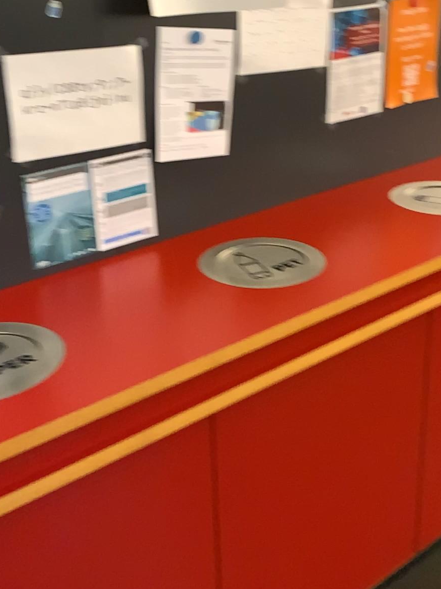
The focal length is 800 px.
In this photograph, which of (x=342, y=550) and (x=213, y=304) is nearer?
(x=213, y=304)

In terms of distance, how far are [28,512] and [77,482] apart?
0.09m

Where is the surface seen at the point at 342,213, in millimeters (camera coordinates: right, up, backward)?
(313, 206, -2042)

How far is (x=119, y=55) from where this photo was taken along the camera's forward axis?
5.45ft

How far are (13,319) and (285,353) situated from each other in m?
0.52

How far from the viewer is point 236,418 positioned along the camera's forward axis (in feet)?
5.04

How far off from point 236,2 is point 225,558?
1.19 metres

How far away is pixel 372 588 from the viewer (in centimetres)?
206

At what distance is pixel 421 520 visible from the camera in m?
2.11

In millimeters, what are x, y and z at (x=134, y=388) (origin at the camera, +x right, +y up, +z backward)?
(-141, -153, -1352)

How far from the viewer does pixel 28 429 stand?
126cm

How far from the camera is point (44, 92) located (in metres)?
1.59

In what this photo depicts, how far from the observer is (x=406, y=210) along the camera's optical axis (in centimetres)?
203

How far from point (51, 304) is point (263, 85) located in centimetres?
75

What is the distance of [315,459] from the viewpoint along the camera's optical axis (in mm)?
1735

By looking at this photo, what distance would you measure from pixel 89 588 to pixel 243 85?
3.71 ft

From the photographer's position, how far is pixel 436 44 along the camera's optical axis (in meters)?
2.29

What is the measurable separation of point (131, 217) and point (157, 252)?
0.10m

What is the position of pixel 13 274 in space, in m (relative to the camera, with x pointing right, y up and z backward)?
(-0.43, 0.04, -1.69)
